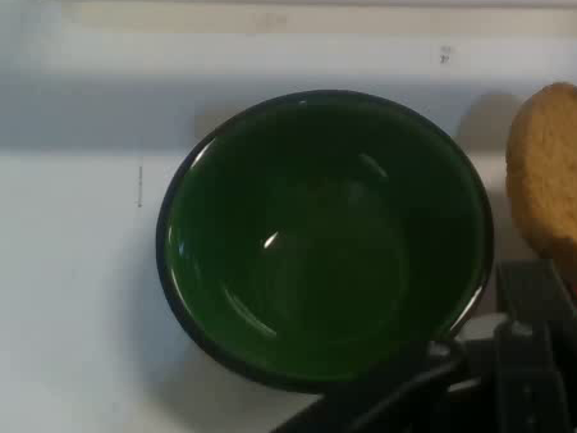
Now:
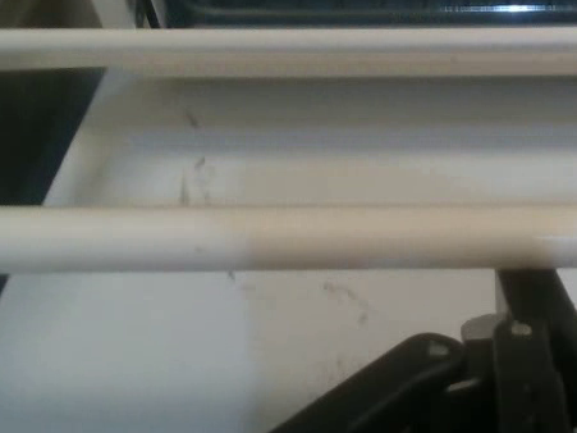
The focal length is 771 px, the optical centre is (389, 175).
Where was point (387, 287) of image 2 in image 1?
out of view
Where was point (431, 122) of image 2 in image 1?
out of view
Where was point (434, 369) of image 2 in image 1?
on the gripper
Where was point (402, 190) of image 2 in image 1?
out of view
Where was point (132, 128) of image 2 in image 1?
out of view
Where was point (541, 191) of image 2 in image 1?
out of view
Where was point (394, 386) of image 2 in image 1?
on the gripper
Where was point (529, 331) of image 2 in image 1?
on the gripper
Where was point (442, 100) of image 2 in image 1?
out of view
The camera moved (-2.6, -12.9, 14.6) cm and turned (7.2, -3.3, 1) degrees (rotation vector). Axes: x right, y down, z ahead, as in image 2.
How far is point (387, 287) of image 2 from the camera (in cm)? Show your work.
In image 1: out of view, so can't triangulate
Depth ≈ 38.9 cm
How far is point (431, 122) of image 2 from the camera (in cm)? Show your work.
In image 1: out of view, so can't triangulate
Depth ≈ 45.2 cm
